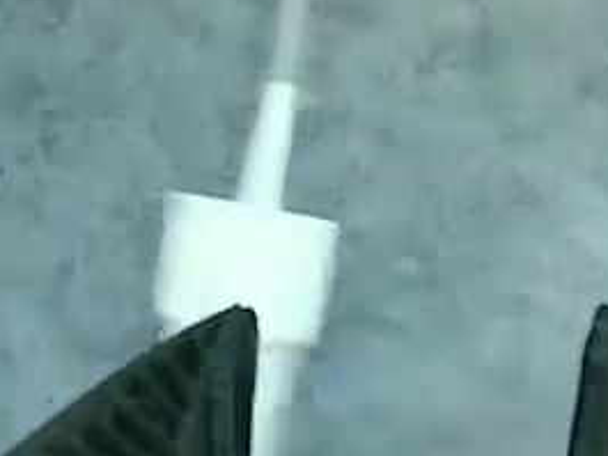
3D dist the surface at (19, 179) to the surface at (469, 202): 3 in
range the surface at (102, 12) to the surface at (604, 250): 3 in
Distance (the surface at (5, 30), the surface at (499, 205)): 3 in
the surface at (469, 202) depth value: 6 in
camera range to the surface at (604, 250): 6 in
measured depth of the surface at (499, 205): 6 in
